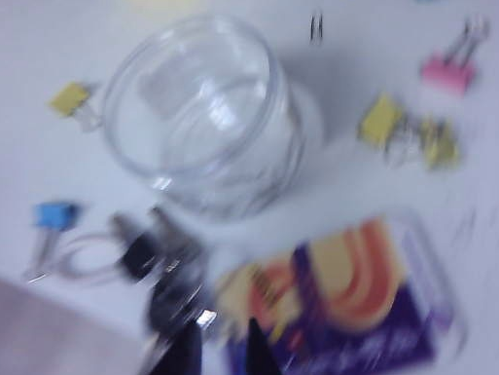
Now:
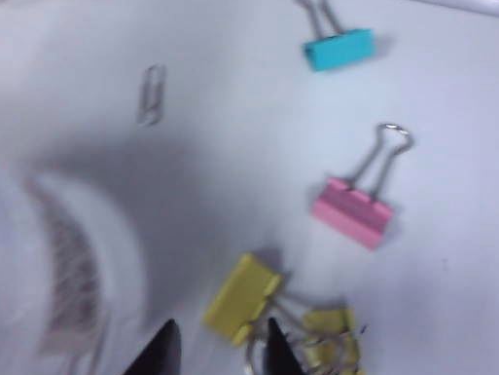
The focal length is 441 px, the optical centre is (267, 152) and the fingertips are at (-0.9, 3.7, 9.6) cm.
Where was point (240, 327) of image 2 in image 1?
[381, 133]
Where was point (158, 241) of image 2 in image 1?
[327, 101]
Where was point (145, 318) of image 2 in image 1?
[323, 140]
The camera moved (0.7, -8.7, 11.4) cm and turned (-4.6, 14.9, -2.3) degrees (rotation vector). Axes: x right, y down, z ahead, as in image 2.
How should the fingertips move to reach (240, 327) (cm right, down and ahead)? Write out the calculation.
In image 1: (381, 133)
Lens distortion: small
Without the rotation = (381, 133) rotated by (4.6, -14.9, 2.3) degrees = (266, 101)
Shift in y = 101 - 327 = -226 px
Pixels from centre = 101 - 152 = -51 px
Depth = (focal length * move down - pixels from centre * move ahead) / shift = (441 * (-8.7) - (-51) * 11.4) / (-226) = (-3836.7 - (-581.4)) / (-226) = -3255.3 / (-226) = 14.4 cm
Right of the camera = (x - centre x) * depth / focal length = (240 - 267) * 14.4 / 441 = -0.9 cm
Down from the camera = (y - centre y) * depth / focal length = (327 - 152) * 14.4 / 441 = 5.7 cm
From the fingertips = (right, down, depth) - fingertips = (-0.9, 5.7, 14.4) - (-0.9, 3.7, 9.6) = (0.0, 2.0, 4.8) cm
Between the fingers? no
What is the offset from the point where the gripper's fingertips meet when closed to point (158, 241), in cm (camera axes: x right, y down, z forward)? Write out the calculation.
In image 1: (327, 101)
Lens distortion: small
Without the rotation = (327, 101) rotated by (4.6, -14.9, 2.3) degrees = (214, 65)
Shift in y = 65 - 241 = -176 px
Pixels from centre = 65 - 152 = -87 px
Depth = (focal length * move down - pixels from centre * move ahead) / shift = (441 * (-8.7) - (-87) * 11.4) / (-176) = (-3836.7 - (-991.8)) / (-176) = -2844.9 / (-176) = 16.2 cm
Right of the camera = (x - centre x) * depth / focal length = (158 - 267) * 16.2 / 441 = -4.0 cm
Down from the camera = (y - centre y) * depth / focal length = (241 - 152) * 16.2 / 441 = 3.3 cm
From the fingertips = (right, down, depth) - fingertips = (-4.0, 3.3, 16.2) - (-0.9, 3.7, 9.6) = (-3.1, -0.4, 6.6) cm
Between the fingers? no
